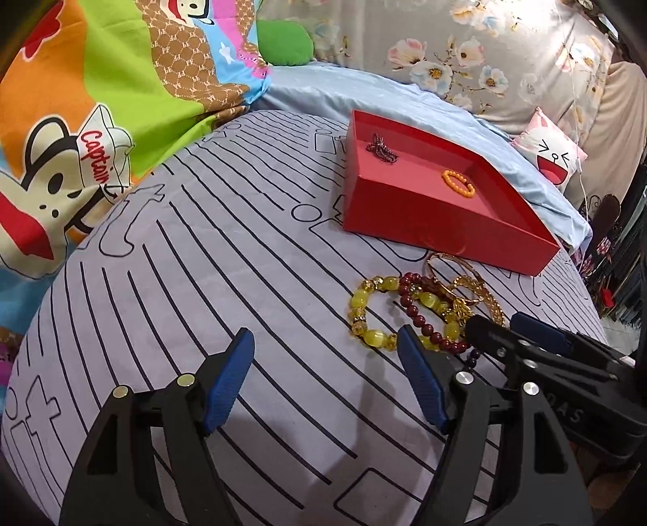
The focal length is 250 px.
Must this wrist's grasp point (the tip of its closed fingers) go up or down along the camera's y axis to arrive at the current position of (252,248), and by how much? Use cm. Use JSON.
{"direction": "up", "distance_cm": 4.4}

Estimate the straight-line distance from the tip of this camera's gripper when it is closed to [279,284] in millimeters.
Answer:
41

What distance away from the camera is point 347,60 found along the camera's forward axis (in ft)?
3.064

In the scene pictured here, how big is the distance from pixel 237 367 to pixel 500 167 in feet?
2.270

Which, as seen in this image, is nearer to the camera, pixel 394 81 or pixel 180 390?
pixel 180 390

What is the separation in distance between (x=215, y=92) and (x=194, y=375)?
42.8cm

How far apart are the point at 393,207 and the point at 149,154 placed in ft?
1.028

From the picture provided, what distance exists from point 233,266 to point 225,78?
0.462 metres

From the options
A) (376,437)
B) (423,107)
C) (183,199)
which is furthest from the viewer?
(423,107)

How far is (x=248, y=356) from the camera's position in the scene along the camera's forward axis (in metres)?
0.103

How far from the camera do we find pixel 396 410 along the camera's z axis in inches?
4.40

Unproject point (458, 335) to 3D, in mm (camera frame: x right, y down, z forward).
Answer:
(90, 49, 144)

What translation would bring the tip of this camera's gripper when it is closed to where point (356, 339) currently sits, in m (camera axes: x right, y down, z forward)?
(0.019, 0.009, 0.007)

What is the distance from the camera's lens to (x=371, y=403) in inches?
4.46

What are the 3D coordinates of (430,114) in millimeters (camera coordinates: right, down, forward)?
(312, -432, 584)

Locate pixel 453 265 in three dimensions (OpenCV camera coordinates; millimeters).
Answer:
(115, 2, 198)

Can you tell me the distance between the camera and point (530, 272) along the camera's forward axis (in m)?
0.207

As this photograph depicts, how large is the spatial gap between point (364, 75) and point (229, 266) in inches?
46.41

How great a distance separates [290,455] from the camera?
8.9 centimetres

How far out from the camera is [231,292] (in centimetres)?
14.1

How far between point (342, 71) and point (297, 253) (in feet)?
3.636

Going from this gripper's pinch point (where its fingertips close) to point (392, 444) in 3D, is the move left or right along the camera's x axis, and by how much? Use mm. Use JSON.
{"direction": "right", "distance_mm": 35}

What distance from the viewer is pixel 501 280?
19.9cm

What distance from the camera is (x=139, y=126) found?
0.205 m

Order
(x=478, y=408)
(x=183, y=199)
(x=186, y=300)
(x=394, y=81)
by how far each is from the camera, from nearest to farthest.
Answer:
(x=478, y=408) → (x=186, y=300) → (x=183, y=199) → (x=394, y=81)

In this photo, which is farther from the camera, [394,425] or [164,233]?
[164,233]
